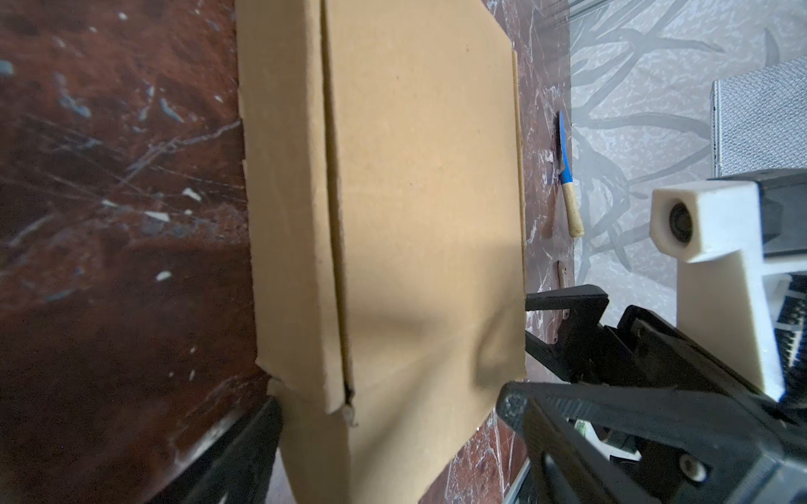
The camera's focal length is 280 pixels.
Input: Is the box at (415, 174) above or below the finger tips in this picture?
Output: above
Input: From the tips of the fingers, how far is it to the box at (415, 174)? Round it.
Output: 3 in
